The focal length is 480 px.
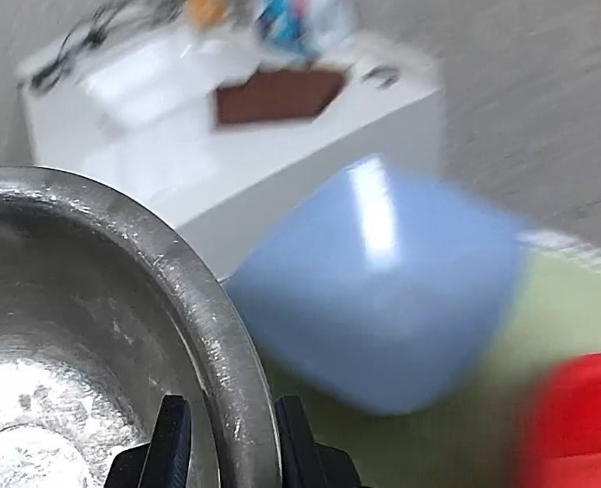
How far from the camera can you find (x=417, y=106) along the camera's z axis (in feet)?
2.21

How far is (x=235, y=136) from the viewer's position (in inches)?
26.75

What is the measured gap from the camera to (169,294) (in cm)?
11.8

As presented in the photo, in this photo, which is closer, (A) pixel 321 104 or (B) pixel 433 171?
(A) pixel 321 104

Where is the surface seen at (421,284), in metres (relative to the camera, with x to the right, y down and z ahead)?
(0.080, 0.025, 0.308)

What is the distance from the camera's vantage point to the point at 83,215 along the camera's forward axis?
0.426 ft

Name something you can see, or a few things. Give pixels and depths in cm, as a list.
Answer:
- green mat [588,320]: 29.8 cm
- blue square bowl [378,297]: 30.9 cm

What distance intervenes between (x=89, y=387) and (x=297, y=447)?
0.10m

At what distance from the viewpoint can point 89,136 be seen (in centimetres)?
81.5

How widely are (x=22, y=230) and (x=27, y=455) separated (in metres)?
0.09

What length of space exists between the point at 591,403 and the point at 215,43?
1.00 m

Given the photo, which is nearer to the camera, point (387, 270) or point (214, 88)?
point (387, 270)

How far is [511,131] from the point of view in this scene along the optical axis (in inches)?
23.34

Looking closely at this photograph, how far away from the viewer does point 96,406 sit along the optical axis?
154 millimetres

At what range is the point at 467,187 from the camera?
2.455ft

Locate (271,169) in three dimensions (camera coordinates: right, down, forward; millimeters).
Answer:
(-36, -97, 611)

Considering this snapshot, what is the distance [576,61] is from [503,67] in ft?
0.39

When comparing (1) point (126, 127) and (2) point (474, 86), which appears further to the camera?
(1) point (126, 127)
